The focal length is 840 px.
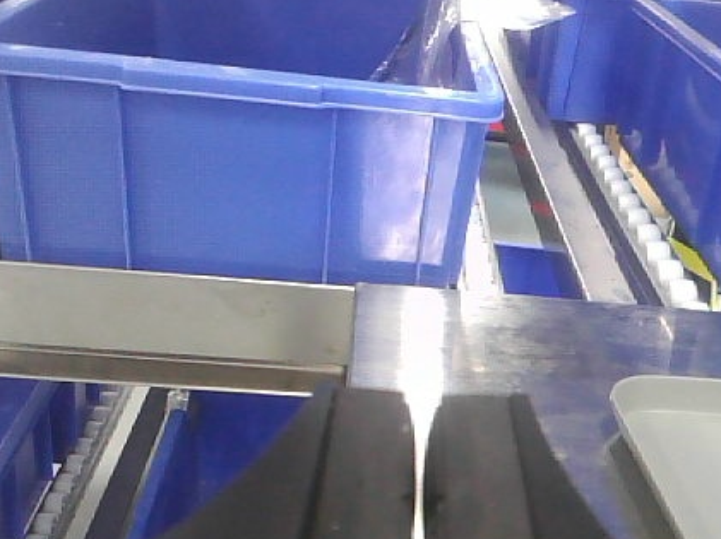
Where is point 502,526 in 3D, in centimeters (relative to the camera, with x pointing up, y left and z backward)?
(-2.6, -1.5, -8.8)

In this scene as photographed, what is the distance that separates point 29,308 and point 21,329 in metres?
0.020

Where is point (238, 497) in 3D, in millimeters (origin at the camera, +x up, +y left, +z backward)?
(-24, 13, -91)

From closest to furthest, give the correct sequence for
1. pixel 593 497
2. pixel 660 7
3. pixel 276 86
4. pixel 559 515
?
pixel 559 515 → pixel 593 497 → pixel 276 86 → pixel 660 7

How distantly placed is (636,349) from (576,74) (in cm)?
57.3

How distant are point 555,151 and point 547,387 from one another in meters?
0.456

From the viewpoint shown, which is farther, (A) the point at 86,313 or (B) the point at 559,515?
(A) the point at 86,313

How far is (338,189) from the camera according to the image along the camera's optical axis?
56.9 centimetres

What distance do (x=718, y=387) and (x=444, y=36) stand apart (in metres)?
0.427

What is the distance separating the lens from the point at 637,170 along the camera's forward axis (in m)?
0.951

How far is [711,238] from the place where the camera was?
697 mm

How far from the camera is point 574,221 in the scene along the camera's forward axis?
71.8cm

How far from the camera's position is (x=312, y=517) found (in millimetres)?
88

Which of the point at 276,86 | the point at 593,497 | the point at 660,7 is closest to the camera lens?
the point at 593,497

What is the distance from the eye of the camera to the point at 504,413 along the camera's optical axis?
11.0cm

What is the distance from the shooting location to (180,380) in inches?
24.68

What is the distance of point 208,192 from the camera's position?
57.0 cm

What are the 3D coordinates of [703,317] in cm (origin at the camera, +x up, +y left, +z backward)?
(-3.3, -23.1, -56.7)

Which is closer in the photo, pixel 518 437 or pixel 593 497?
pixel 518 437

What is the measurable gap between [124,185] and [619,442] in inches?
13.66

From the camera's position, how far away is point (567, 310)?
560 mm

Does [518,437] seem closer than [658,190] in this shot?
Yes

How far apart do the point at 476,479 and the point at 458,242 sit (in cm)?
50.7
